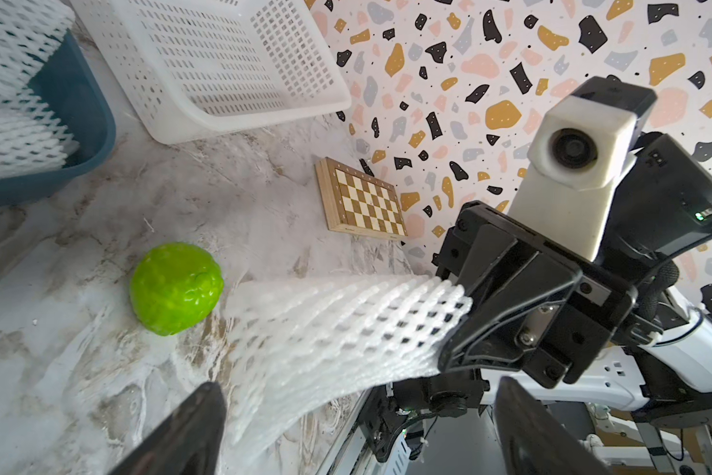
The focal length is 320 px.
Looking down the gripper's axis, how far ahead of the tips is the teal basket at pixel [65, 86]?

21.3 cm

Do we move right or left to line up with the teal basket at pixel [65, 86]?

left

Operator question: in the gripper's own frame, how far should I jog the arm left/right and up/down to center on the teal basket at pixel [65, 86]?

left: 23.6 cm / up: 5.5 cm

